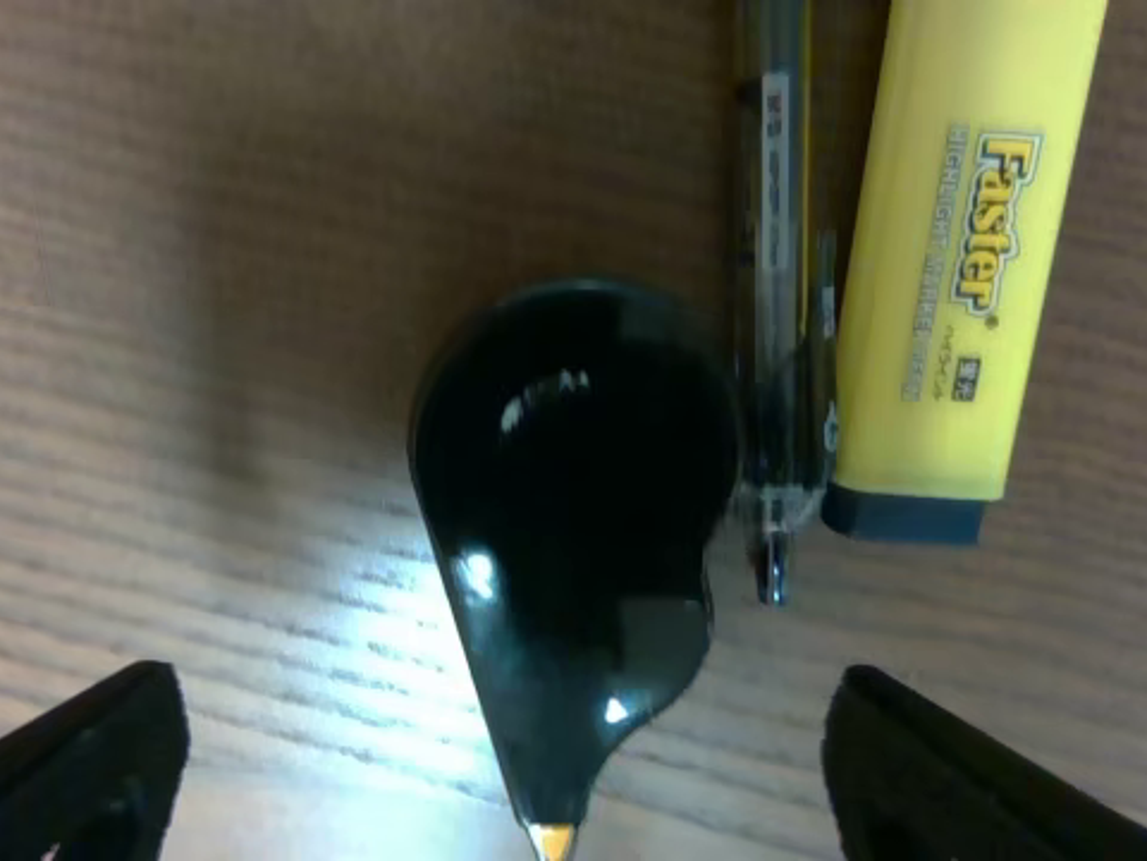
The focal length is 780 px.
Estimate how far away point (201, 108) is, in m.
0.112
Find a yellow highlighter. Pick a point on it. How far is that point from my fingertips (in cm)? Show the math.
Where the fingertips would meet: at (491, 706), depth ≈ 9.5 cm
Yellow highlighter: at (988, 60), depth ≈ 9.4 cm
Forward = object depth − fingertip depth = 9.4 − 9.5 = -0.1 cm
Right of the fingertips ≈ 6.1 cm
Down from the fingertips ≈ -7.9 cm
Distance = √(forward² + right² + down²) = √((-0.1)² + 6.1² + (-7.9)²) = 10.0 cm
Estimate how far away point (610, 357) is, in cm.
10.0
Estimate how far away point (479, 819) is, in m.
0.139
